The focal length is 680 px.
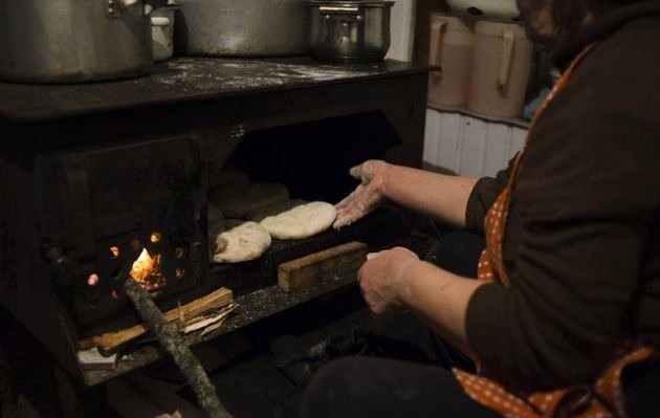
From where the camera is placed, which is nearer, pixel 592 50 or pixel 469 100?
pixel 592 50

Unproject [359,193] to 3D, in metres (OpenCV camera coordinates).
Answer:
(0.08, -0.04, 1.73)

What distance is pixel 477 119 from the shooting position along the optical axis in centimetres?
227

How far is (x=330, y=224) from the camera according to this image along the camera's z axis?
1.73m

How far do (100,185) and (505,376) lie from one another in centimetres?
74

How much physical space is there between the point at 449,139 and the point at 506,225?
53.8 inches

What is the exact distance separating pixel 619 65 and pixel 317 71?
88cm

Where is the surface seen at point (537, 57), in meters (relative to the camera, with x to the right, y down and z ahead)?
(0.69, -0.50, 2.25)

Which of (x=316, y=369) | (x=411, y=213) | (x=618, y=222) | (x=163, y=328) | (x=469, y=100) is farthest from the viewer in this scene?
(x=469, y=100)

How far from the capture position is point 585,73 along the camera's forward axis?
0.87m

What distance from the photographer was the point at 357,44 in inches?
68.8

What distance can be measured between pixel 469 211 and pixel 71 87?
0.85 metres

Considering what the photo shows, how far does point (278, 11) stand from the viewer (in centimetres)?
174

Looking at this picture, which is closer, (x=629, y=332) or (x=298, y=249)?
(x=629, y=332)

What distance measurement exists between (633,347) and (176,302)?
2.89ft

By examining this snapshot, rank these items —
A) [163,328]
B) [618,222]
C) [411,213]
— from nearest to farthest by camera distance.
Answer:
[618,222] → [163,328] → [411,213]

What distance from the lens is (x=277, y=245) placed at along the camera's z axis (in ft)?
5.38

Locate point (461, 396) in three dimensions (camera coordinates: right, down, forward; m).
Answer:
(0.19, 0.27, 0.97)

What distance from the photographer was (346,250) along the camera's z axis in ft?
5.57

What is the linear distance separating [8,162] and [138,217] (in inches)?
9.6

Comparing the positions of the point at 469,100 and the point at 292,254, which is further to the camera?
the point at 469,100

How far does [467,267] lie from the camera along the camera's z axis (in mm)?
1410

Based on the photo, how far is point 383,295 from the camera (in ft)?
3.79
